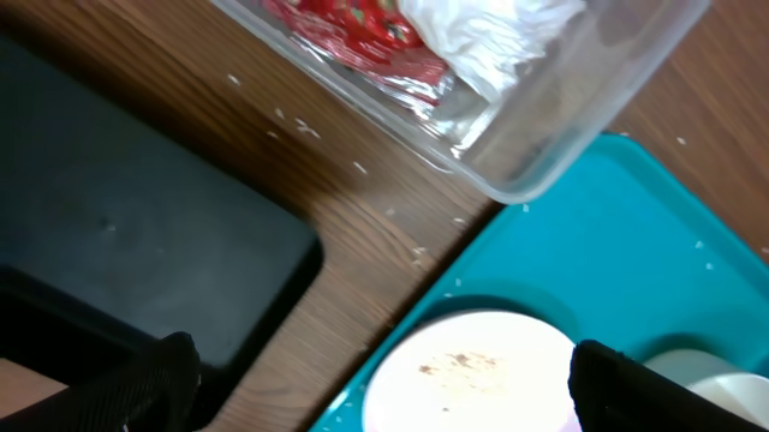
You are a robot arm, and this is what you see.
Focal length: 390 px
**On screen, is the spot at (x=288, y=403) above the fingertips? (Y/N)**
N.

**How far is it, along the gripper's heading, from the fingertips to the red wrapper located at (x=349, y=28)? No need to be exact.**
Approx. 17 cm.

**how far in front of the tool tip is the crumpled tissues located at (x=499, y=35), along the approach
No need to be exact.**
Still 17 cm.

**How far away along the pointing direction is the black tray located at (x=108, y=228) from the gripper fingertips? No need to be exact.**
17 cm in the pointing direction.

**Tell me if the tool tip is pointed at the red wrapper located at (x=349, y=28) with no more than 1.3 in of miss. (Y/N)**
N

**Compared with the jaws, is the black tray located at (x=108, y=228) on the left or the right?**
Pretty sure it's left.

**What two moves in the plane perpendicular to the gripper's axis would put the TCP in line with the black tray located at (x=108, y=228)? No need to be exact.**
You'd move 19 cm left and 5 cm down.

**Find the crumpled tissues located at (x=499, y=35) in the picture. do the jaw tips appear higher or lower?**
In the picture, the jaw tips appear lower than the crumpled tissues located at (x=499, y=35).

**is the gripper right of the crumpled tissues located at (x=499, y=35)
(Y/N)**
N

